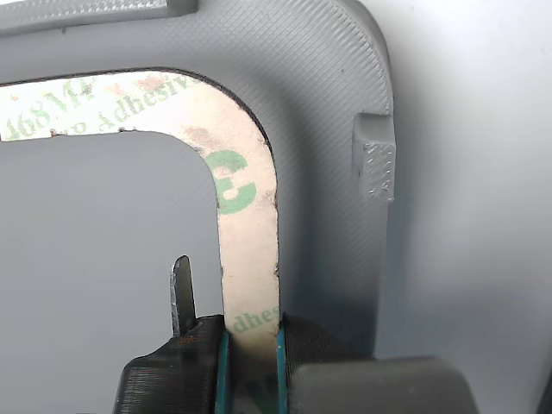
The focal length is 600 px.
Input: Compute the depth of the spot at pixel (x=486, y=49) in camera coordinates.
Output: I'd estimate 0.165 m.
Input: Please compute the straight-line distance between the spot at pixel (x=411, y=32) and the spot at pixel (x=540, y=331).
Output: Close to 0.122 m.
Input: Checking: how far is the spot at pixel (x=473, y=205) from my camera right now?
Output: 0.187 m or so.
Input: i need the depth for the spot at pixel (x=540, y=331)
Output: Roughly 0.204 m from the viewpoint.
Input: What's the depth of the spot at pixel (x=370, y=165) in this frame?
Output: 0.114 m or so.
